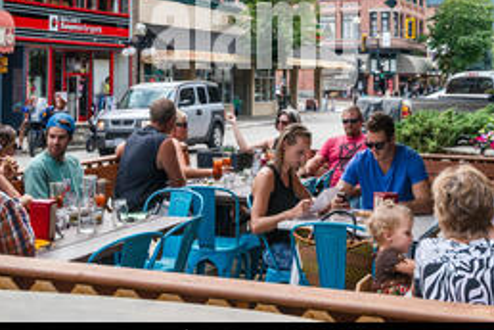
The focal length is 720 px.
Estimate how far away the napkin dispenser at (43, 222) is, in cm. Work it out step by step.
Edge pixels: (42, 198), (42, 240)
True span ≈ 25.4 cm
Span in the image = 240 - 198 = 42 px
Depth = focal length × true span / span in the image = 720 × 25.4 / 42 = 435.4 cm
